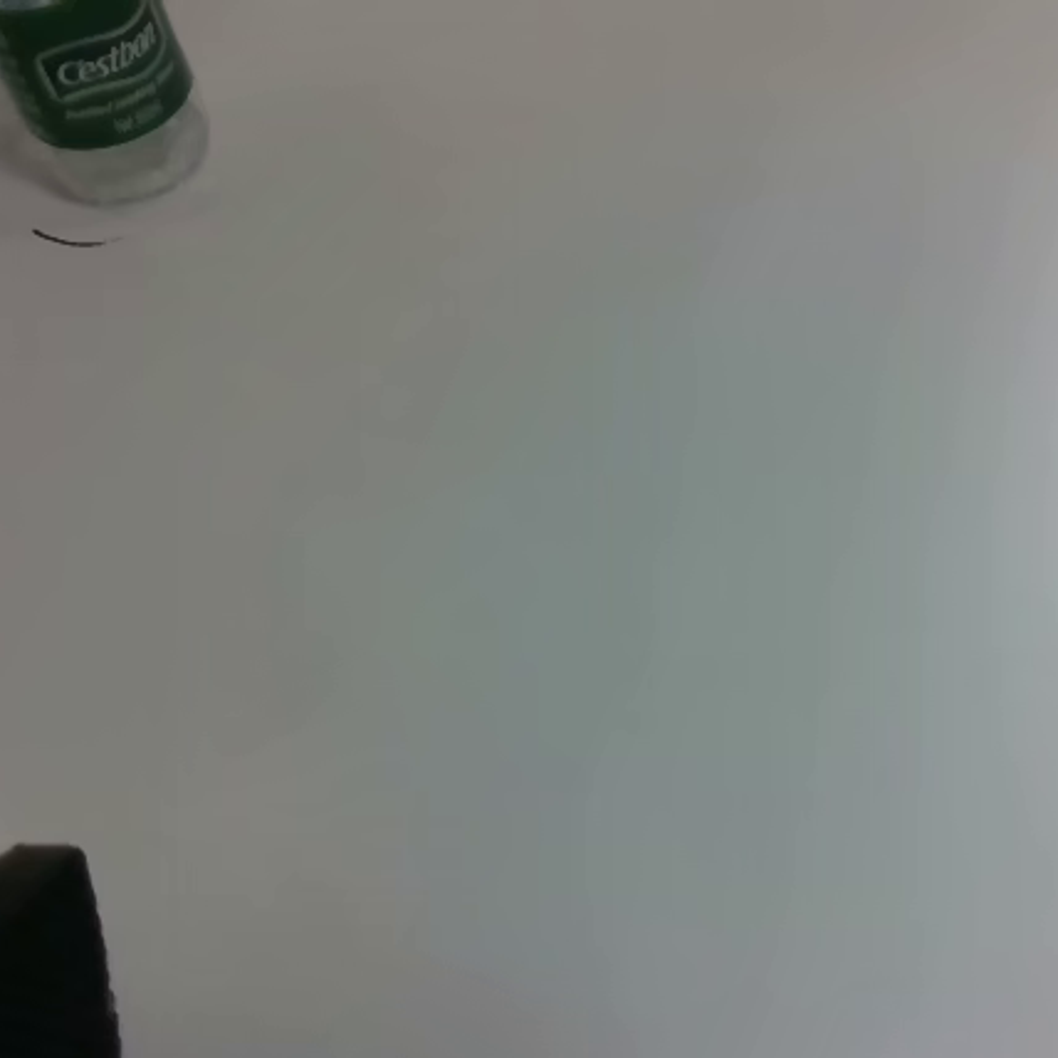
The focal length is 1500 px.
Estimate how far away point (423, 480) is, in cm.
42.2
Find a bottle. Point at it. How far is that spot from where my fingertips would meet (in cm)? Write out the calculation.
Where the fingertips would meet: pixel (733, 968), depth ≈ 12.0 cm
Bottle: pixel (95, 72), depth ≈ 45.2 cm
Ahead = object depth - fingertip depth = 45.2 - 12.0 = 33.2 cm
Right of the fingertips ≈ -18.3 cm
Down from the fingertips ≈ -18.5 cm
Distance = sqrt(ahead^2 + right^2 + down^2) = sqrt(33.2^2 + (-18.3)^2 + (-18.5)^2) = 42.2 cm
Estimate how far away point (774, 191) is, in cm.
50.3
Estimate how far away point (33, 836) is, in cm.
35.2
